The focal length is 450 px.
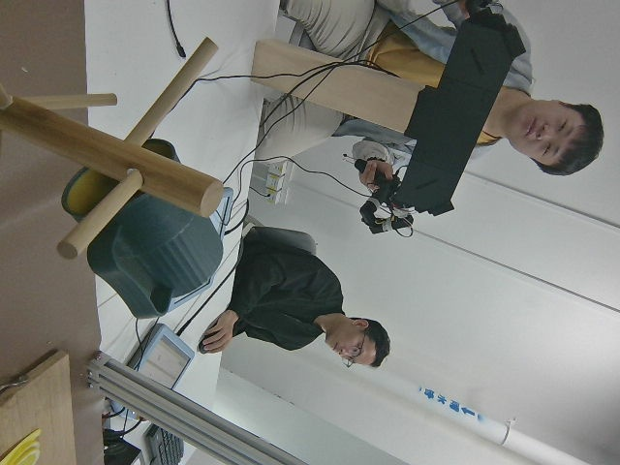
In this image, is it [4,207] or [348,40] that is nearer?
[4,207]

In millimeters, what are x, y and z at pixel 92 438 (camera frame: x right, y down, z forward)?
(-415, 387, 855)

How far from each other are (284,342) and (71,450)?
111.8cm

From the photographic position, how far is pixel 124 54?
694 mm

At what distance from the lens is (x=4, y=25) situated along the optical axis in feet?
1.320

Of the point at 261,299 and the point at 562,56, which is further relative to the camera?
the point at 562,56

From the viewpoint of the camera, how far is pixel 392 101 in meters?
0.989

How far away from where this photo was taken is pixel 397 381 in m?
2.680

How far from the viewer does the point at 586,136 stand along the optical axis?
1179 mm

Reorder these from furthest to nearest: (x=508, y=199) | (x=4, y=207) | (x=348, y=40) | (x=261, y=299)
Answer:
1. (x=508, y=199)
2. (x=261, y=299)
3. (x=348, y=40)
4. (x=4, y=207)

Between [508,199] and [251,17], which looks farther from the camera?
[508,199]

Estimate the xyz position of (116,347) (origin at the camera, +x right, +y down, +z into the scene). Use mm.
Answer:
(-433, 251, 1007)

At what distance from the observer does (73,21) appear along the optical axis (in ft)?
1.530

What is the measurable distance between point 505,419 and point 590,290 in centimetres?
107.7

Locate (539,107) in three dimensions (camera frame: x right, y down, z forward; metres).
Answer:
(0.617, -0.346, 1.215)

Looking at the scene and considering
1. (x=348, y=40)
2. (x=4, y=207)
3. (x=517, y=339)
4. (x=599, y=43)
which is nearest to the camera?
(x=4, y=207)

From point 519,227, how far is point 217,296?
164.0cm

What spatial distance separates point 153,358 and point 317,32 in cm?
100.2

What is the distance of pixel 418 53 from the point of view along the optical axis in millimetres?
1389

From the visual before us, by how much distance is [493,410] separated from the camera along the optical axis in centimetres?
287.9

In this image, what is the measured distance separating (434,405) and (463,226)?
1.044 metres

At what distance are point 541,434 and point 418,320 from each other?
3.464ft

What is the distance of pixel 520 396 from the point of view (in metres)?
2.761
